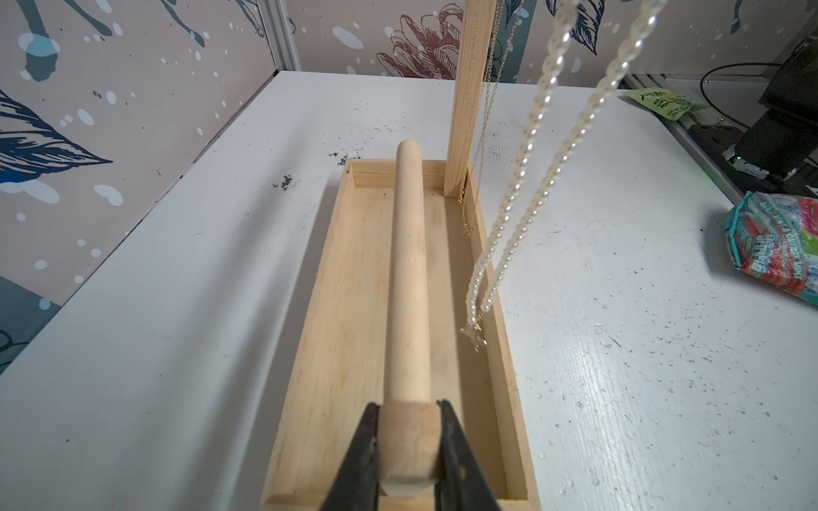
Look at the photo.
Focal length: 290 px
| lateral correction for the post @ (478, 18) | right |
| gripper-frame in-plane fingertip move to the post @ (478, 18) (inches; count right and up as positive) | (2.2, 5.4) |
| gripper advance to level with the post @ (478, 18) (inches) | 8.4 |
